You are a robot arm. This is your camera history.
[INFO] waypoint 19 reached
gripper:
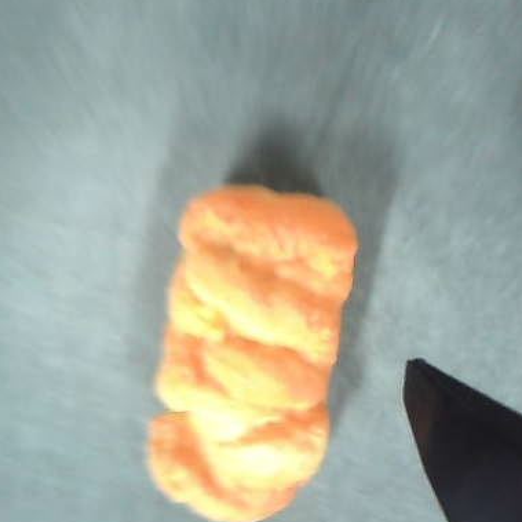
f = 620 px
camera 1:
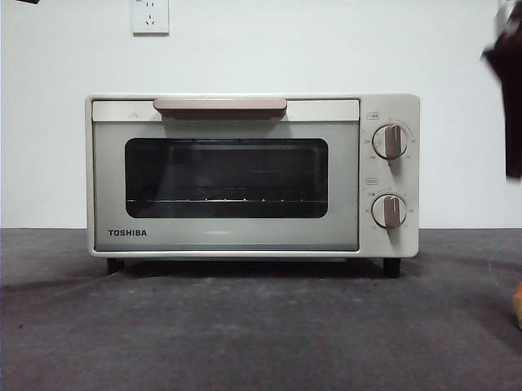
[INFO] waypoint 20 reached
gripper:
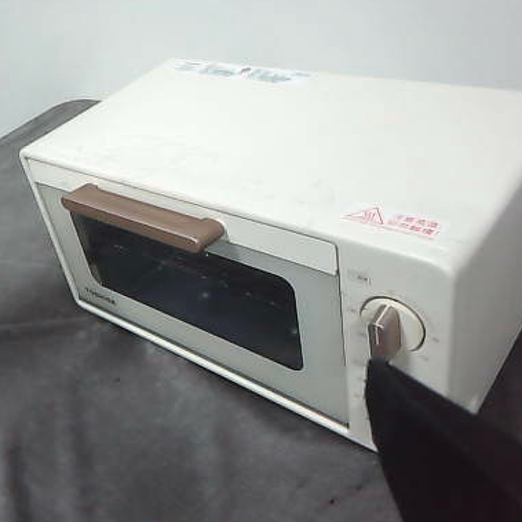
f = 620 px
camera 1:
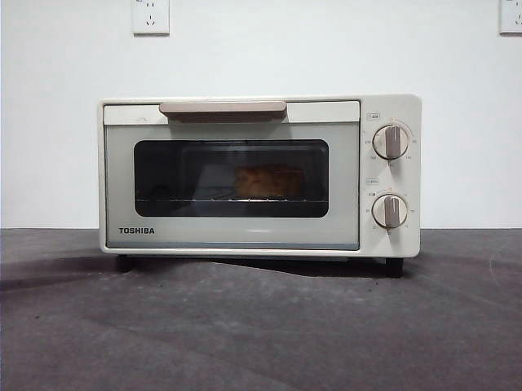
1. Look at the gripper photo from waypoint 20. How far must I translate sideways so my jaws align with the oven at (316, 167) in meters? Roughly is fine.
0.09 metres right.
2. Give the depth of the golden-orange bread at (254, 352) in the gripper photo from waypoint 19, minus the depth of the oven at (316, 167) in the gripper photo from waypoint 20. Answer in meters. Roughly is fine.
-0.21 metres.
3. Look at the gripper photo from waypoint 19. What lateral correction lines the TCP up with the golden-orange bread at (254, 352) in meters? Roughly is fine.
0.02 metres right.
